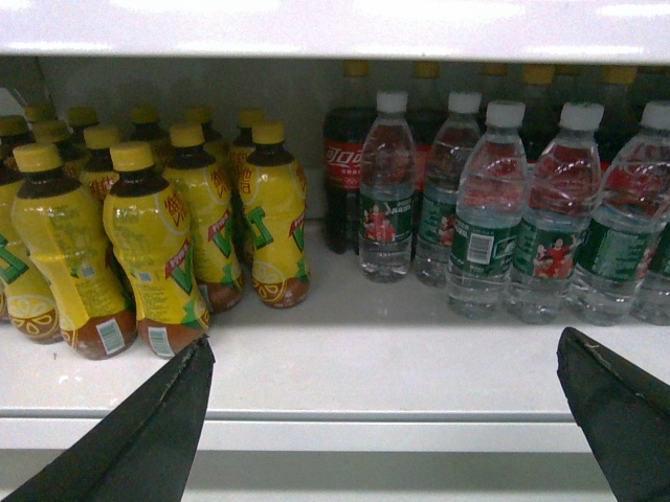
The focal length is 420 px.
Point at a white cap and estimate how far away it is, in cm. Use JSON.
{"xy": [578, 115], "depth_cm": 35.5}
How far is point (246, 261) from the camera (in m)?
0.492
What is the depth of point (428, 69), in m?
0.481
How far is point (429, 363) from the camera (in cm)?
40.7
